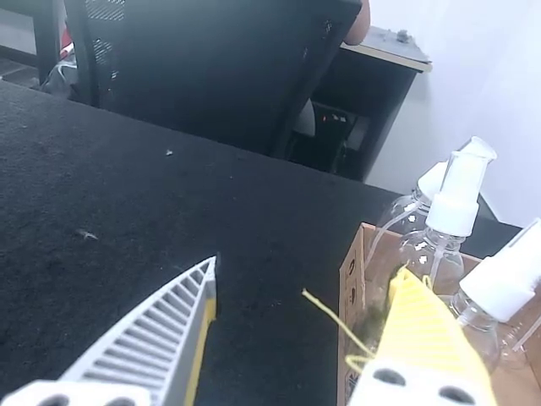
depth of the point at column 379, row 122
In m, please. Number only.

1.860

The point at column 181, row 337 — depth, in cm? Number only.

9.2

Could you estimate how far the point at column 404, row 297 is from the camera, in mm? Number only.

114

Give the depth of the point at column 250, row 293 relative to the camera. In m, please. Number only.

0.308

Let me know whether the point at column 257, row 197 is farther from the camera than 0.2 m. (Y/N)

Y

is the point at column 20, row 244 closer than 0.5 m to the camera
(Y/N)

Y

